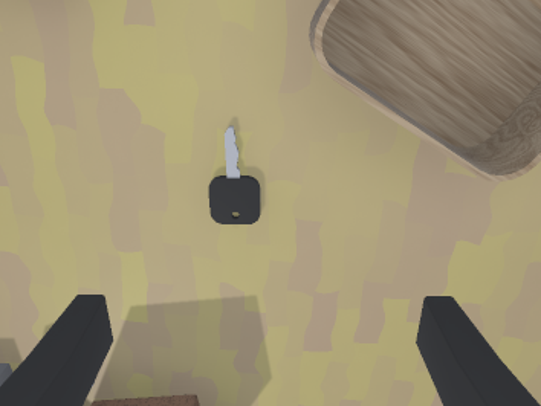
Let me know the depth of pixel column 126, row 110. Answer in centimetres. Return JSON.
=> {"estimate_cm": 19.1}
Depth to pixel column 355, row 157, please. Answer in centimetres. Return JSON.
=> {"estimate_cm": 19.6}
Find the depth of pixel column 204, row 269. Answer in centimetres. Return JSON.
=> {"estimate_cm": 22.5}
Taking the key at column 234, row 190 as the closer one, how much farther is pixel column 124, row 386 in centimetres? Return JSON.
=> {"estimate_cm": 6.2}
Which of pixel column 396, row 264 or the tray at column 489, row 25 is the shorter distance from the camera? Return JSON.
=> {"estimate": "tray at column 489, row 25"}
